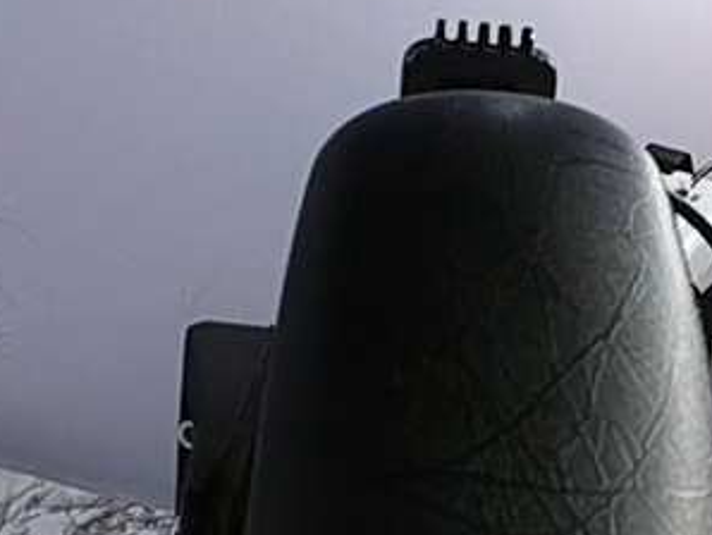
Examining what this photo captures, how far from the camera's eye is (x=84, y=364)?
0.84 metres

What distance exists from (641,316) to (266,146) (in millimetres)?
672

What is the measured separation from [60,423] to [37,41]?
1.336ft

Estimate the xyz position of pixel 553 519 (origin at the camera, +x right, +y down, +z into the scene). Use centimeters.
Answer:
(2.1, 2.8, 8.4)

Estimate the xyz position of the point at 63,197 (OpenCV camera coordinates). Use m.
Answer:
(-0.302, -0.074, 0.797)

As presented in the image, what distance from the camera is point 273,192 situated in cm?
76.1

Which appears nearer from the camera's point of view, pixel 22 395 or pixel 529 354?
pixel 529 354

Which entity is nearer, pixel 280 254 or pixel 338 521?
pixel 338 521

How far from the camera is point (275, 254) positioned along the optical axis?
0.77 metres

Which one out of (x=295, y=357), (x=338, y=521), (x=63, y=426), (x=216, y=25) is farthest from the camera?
(x=63, y=426)

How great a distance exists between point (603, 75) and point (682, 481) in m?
0.66

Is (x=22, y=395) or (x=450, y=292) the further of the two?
(x=22, y=395)

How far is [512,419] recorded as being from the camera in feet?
0.30

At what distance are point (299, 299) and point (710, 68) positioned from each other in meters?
0.67

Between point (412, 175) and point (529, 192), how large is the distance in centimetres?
1.8

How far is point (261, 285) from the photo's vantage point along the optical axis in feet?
2.57

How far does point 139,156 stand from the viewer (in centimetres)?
77.4

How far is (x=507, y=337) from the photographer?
0.10 m

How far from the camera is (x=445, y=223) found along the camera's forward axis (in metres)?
0.11

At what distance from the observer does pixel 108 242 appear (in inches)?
31.48

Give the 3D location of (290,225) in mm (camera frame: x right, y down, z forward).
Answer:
(-62, -39, 766)

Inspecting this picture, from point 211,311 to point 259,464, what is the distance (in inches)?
27.74

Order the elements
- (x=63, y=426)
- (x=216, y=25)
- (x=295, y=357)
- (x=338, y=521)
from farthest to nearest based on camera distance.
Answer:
(x=63, y=426)
(x=216, y=25)
(x=295, y=357)
(x=338, y=521)
